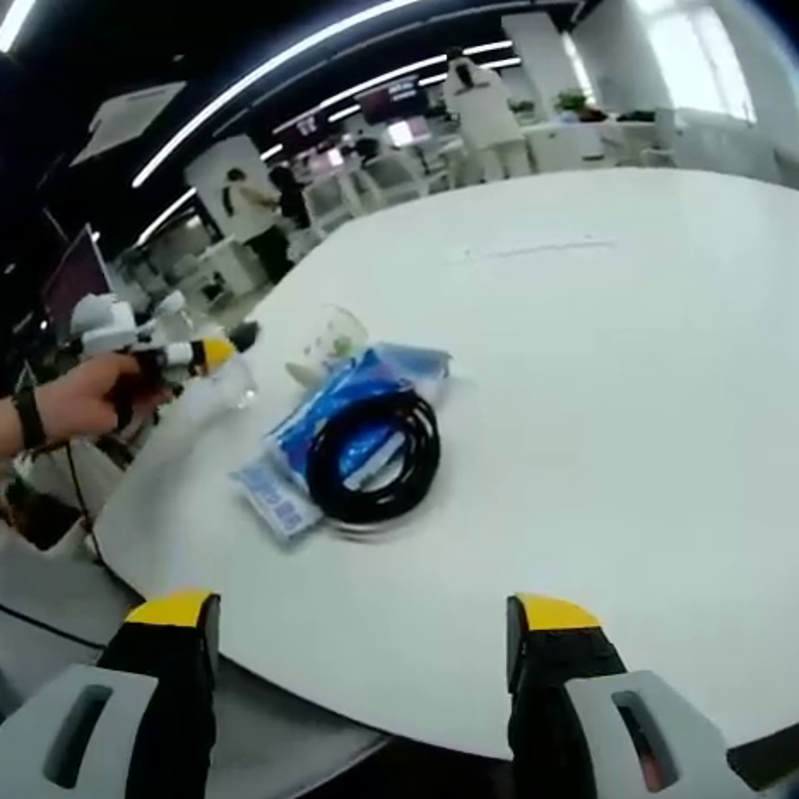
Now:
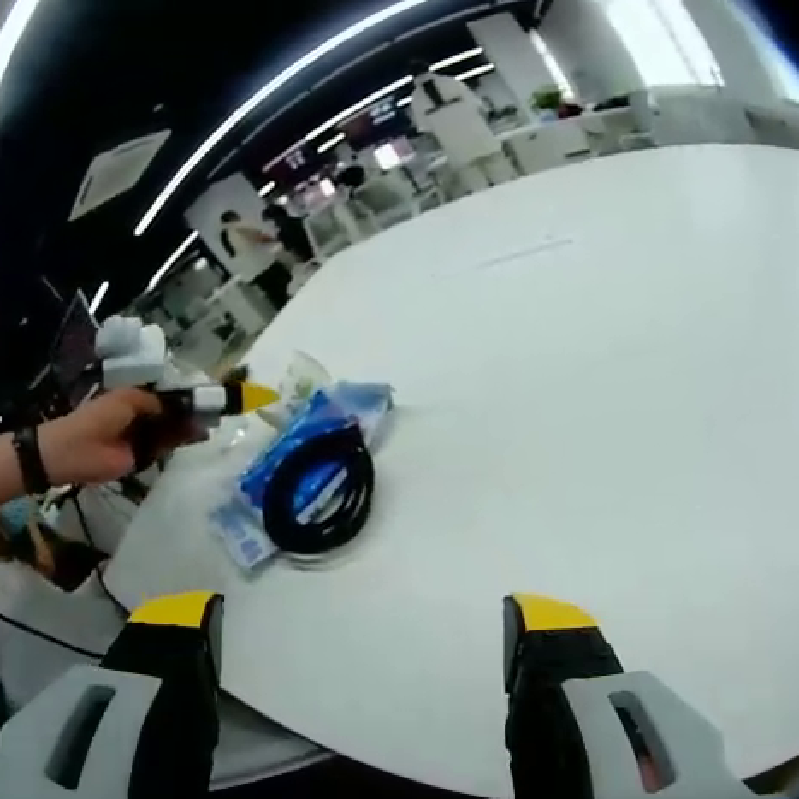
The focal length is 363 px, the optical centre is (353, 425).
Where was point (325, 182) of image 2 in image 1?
[333, 152]
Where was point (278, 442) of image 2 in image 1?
[316, 400]
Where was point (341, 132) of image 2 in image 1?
[356, 104]
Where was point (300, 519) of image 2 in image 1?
[348, 484]
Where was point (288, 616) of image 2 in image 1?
[338, 591]
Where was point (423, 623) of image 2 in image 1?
[502, 596]
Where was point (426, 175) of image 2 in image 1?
[438, 157]
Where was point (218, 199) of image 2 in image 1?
[221, 157]
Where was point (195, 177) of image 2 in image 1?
[201, 133]
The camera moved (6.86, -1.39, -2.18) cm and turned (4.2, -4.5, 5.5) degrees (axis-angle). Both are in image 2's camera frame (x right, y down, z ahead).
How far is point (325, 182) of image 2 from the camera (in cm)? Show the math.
In image 1: (333, 152)
Lens distortion: too large to triangulate
Estimated depth ≈ 297.5 cm
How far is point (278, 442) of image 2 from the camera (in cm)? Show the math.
In image 1: (316, 400)
Lens distortion: small
Without the rotation = (316, 400) rotated by (-4.2, 4.5, -5.5) degrees = (344, 429)
Disparity in x = 344 - 278 = 66 px
Pixels from centre = 344 - 353 = -9 px
Depth = (focal length * move right - pixels from centre * move ahead) / disparity = (363 * 6.86 - (-9) * (-2.18)) / 66 = (2490.18 - 19.62) / 66 = 2470.56 / 66 = 37.4 cm
